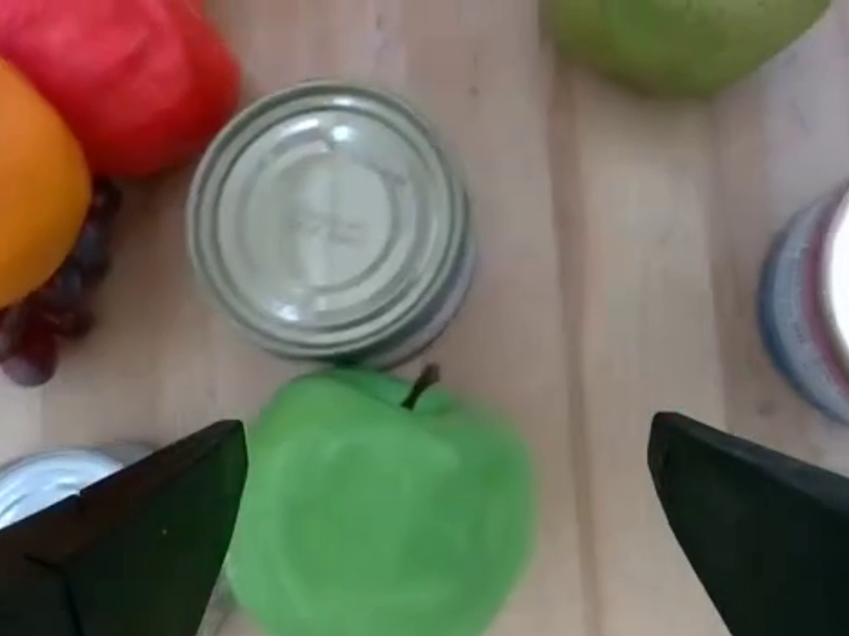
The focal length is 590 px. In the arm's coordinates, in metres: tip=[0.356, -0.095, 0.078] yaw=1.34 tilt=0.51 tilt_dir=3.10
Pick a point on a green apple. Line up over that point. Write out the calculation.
Green apple: pixel (377, 518)
Spot straight below the gripper: (446, 433)
Gap right in the picture: about -0.016 m
Gap up in the picture: about -0.020 m
Picture right, in the arm's axes = (cos(yaw), sin(yaw)) = (cos(1.34), sin(1.34)) = (0.229, 0.973)
Picture up, in the arm's axes = (-sin(yaw), cos(yaw)) = (-0.973, 0.229)
Move = gap right * picture right + gap up * picture up = -0.016 * (0.229, 0.973) + (-0.020) * (-0.973, 0.229) = (0.016, -0.020) m
Target = tip + move = (0.356, -0.095) + (0.016, -0.020) = (0.372, -0.115) m
Length of the move = sqrt(0.016^2 + (-0.020)^2) = 0.026 m
Lined up already (within 0.02 m)? 0.026 >= 0.02, so no
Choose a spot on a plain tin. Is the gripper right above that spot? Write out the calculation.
Plain tin: pixel (328, 218)
Spot straight below the gripper: (446, 433)
Gap right in the picture: about -0.031 m
Gap up in the picture: about 0.057 m
Picture right, in the arm's axes = (cos(yaw), sin(yaw)) = (cos(1.34), sin(1.34)) = (0.229, 0.973)
Picture up, in the arm's axes = (-sin(yaw), cos(yaw)) = (-0.973, 0.229)
Move = gap right * picture right + gap up * picture up = -0.031 * (0.229, 0.973) + 0.057 * (-0.973, 0.229) = (-0.063, -0.017) m
Target = tip + move = (0.356, -0.095) + (-0.063, -0.017) = (0.293, -0.112) m
Length of the move = sqrt((-0.063)^2 + (-0.017)^2) = 0.065 m
Lined up (within 0.02 m)? 0.065 >= 0.02, so no
